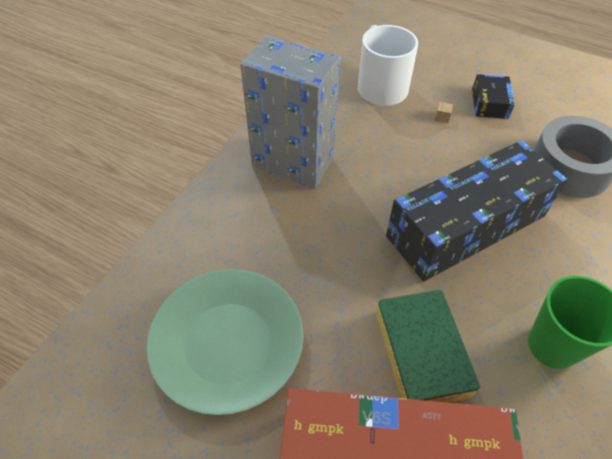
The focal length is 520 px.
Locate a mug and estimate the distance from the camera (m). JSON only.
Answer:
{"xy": [384, 71], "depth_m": 0.752}

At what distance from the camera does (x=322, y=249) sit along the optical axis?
0.643 metres

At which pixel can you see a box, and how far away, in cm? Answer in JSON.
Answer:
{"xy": [290, 109], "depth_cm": 60.6}

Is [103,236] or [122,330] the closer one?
[122,330]

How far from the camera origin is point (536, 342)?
21.44 inches

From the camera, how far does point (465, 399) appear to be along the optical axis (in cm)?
53.3

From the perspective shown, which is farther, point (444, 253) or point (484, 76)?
point (484, 76)

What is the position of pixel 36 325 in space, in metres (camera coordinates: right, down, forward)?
(-0.822, 0.293, 1.576)

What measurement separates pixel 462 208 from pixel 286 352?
0.839ft

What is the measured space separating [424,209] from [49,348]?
443 millimetres

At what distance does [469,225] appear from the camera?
0.574 meters

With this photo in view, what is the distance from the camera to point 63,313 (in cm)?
160.2

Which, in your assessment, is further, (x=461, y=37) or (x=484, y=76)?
(x=461, y=37)

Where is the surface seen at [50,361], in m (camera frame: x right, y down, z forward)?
(-0.275, 0.142, 0.555)

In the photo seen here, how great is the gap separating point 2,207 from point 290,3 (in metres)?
1.676

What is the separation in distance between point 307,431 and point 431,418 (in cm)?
10.9

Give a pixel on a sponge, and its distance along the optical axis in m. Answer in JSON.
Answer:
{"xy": [426, 348], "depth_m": 0.534}

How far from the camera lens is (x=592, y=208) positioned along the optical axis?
2.242 feet

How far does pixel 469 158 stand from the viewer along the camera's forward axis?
73.6cm

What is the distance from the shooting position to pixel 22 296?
1.636m
